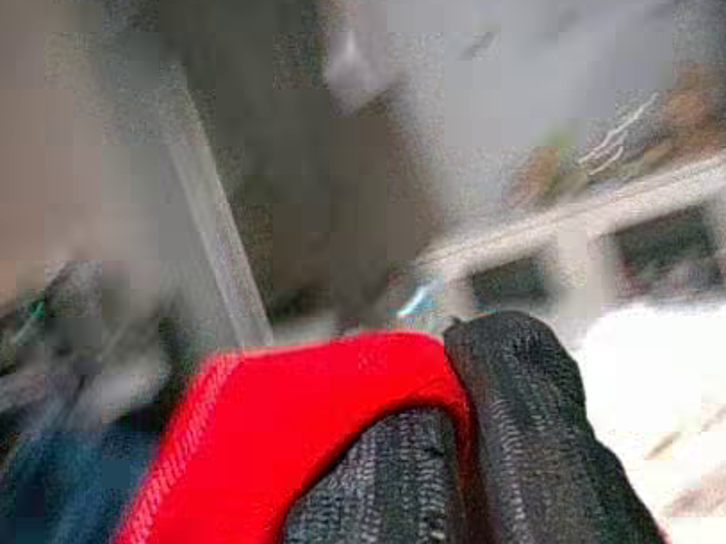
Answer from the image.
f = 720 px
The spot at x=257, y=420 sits 2.8 in from the camera.
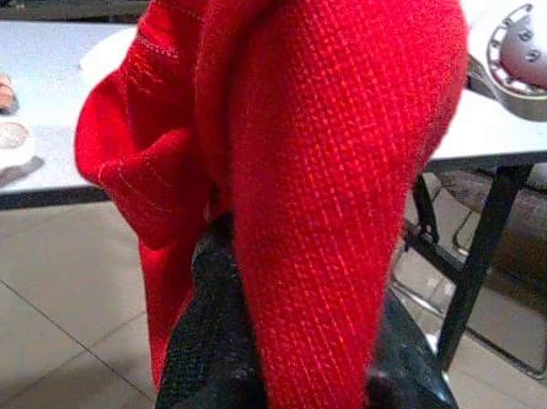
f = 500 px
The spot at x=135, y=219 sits 4.2 in from the camera.
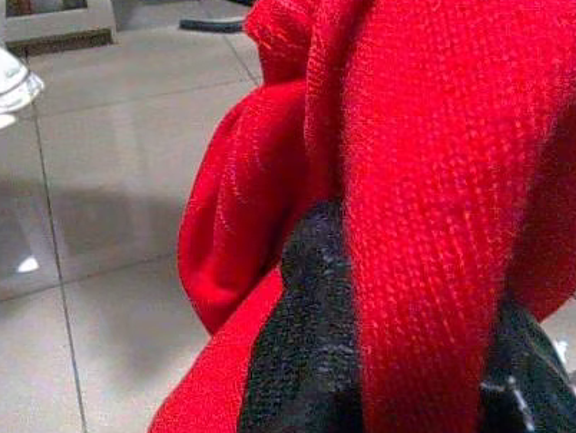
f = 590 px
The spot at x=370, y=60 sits 2.5 in from the camera.
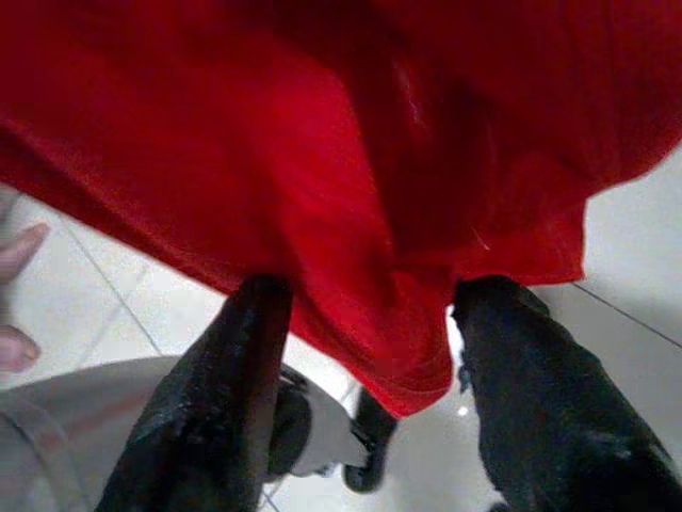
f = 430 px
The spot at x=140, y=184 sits 3.1 in from the camera.
